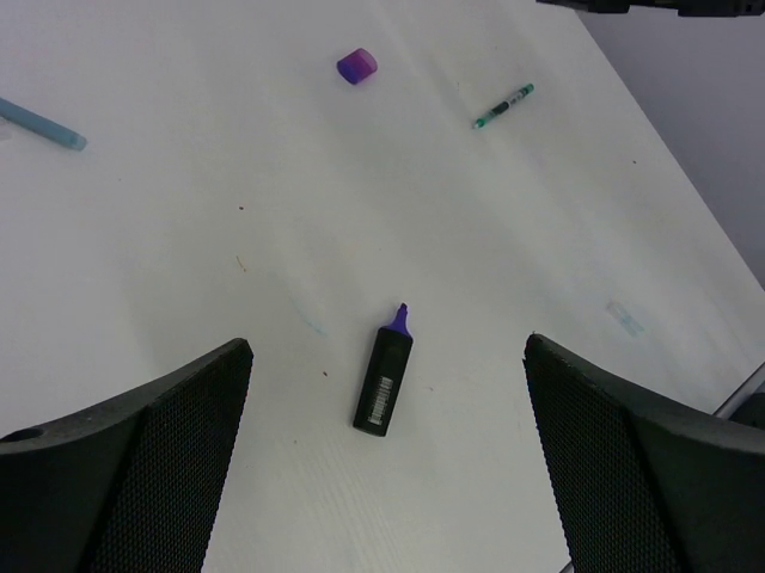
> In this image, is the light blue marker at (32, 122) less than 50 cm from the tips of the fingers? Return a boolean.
true
